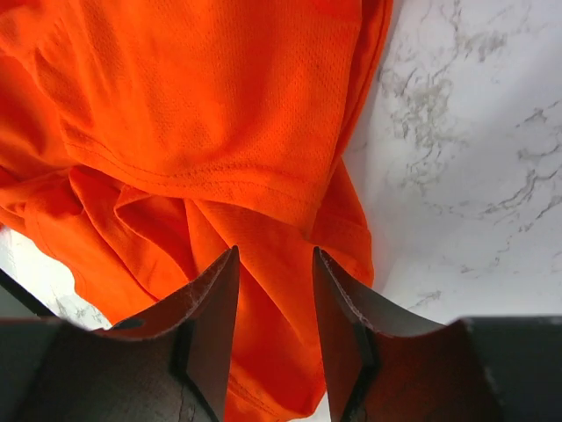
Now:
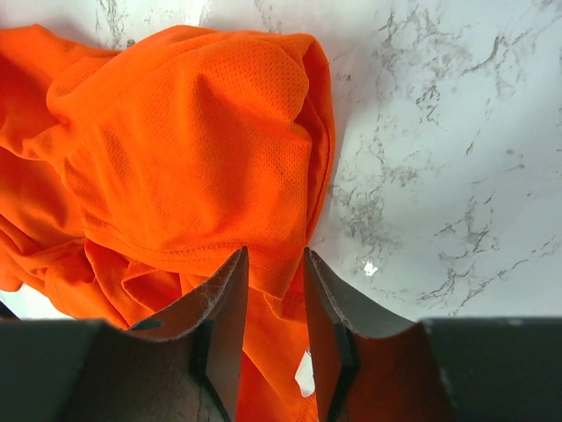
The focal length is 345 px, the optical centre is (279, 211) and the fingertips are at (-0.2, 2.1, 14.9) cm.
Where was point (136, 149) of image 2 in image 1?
[128, 28]
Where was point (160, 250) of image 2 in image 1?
[157, 171]
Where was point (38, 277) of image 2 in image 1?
[16, 214]
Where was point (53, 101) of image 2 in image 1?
out of view
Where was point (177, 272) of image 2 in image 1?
[180, 197]
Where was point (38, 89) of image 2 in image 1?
out of view
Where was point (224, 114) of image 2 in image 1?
out of view
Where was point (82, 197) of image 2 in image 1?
[60, 102]
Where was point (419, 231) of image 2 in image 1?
[495, 123]
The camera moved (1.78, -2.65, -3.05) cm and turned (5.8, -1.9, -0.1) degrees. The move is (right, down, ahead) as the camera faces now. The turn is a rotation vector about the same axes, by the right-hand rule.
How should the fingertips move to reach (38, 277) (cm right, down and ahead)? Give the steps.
Match in image 1: (16, 214)
Lens distortion: small
Corrected for the turn = (16, 214) rotated by (-5.8, 1.9, 0.1) degrees = (32, 248)
Shift in y = 248 − 277 = -29 px
Pixels from centre = 248 − 211 = 37 px
Depth = (focal length × move down − pixels from centre × move ahead) / shift = (345 × (-2.65) − 37 × (-3.05)) / (-29) = (-914.25 − (-112.85)) / (-29) = -801.4 / (-29) = 27.6 cm
Right of the camera ≈ -19.6 cm
Down from the camera ≈ 5.3 cm
Offset = (right, down, depth) − fingertips = (-19.6, 5.3, 27.6) − (-0.2, 2.1, 14.9) = (-19.4, 3.2, 12.7) cm
Is that point where the fingertips would close? no
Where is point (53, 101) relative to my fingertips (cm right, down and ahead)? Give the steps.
Match in image 1: out of view, so can't triangulate
Depth ≈ 18.5 cm
Right of the camera ≈ -12.3 cm
Down from the camera ≈ -6.0 cm
Offset = (right, down, depth) − fingertips = (-12.3, -6.0, 18.5) − (-0.2, 2.1, 14.9) = (-12.1, -8.1, 3.6) cm
Is that point where the fingertips would close? no
